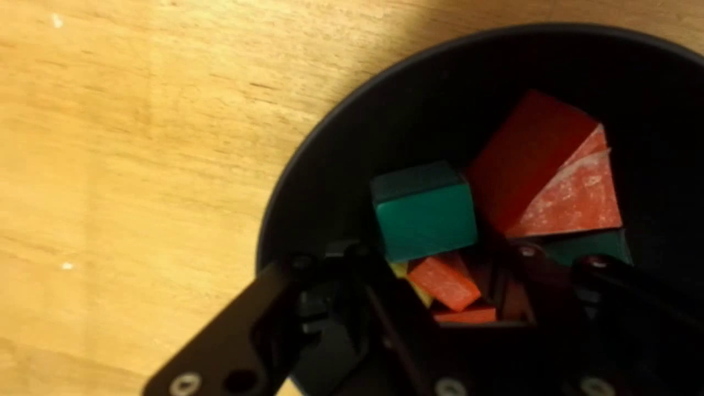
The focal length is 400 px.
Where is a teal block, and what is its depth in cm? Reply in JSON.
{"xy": [426, 215], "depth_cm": 14.3}
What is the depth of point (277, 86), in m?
0.18
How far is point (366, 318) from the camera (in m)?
0.10
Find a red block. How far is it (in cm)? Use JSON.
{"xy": [544, 171], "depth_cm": 13.5}
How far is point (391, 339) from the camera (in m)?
0.08
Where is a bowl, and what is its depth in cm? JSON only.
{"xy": [407, 127], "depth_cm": 16.6}
